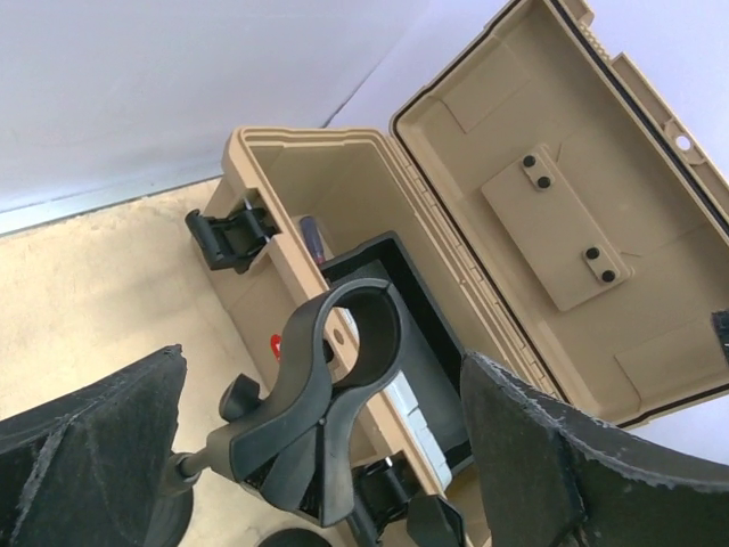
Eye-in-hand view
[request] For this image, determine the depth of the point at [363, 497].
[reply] 38.7 cm
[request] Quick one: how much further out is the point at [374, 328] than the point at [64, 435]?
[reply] 13.6 cm
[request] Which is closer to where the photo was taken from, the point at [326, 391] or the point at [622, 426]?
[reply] the point at [326, 391]
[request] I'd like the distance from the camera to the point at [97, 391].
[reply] 10.0 cm
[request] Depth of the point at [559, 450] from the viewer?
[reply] 8.0 cm
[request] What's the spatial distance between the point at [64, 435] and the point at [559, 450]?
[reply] 8.3 cm
